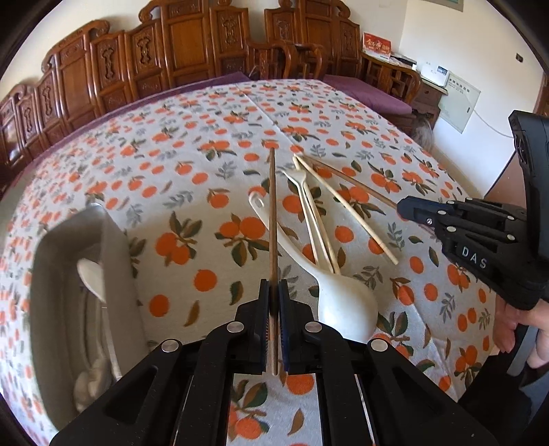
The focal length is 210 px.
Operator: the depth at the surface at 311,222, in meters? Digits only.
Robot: 0.211
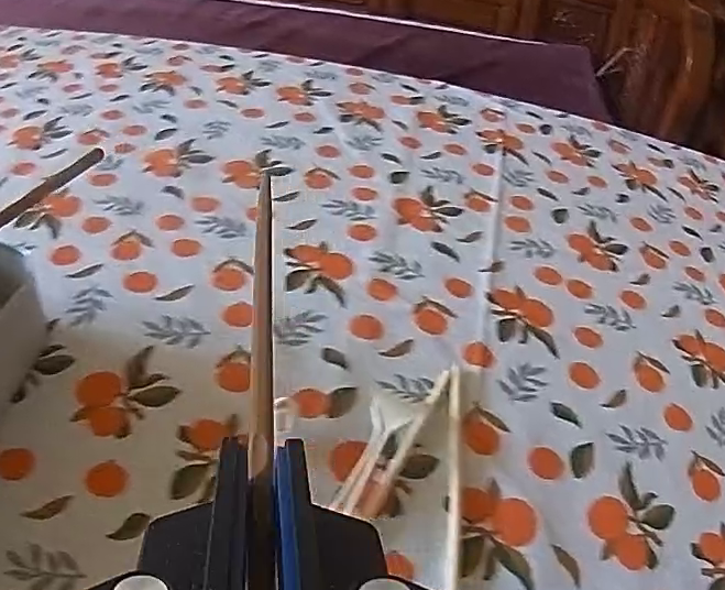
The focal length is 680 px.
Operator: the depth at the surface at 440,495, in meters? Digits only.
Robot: 0.325
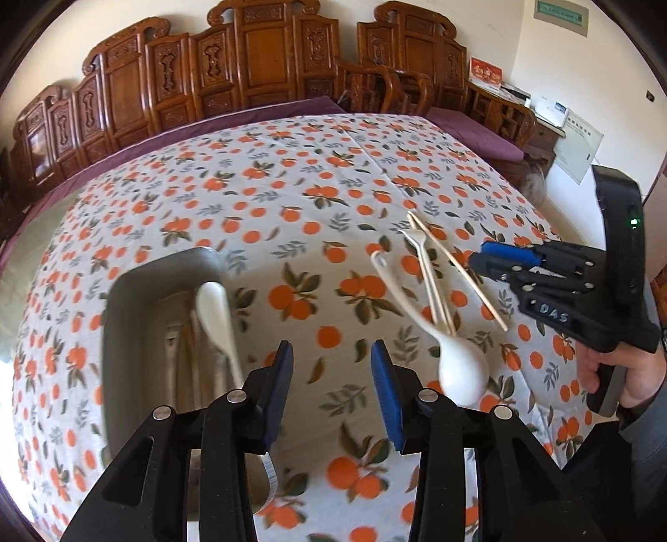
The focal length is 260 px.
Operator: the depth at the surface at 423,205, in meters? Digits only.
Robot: 0.337
